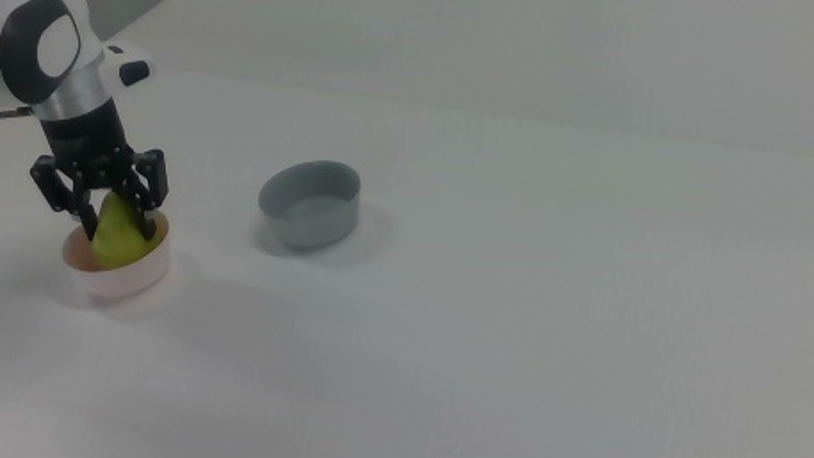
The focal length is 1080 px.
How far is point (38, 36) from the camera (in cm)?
95.0
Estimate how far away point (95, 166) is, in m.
1.142
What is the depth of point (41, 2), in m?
0.979
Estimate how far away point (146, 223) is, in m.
1.185
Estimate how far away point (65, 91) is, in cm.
105.6
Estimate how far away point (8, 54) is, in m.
0.934
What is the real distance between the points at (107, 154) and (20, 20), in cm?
21.9
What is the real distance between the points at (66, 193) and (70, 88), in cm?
17.9
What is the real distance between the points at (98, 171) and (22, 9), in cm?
23.1
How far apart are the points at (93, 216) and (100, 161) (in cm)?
9.6
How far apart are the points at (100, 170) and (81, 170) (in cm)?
2.3
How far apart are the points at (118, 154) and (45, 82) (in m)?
0.176
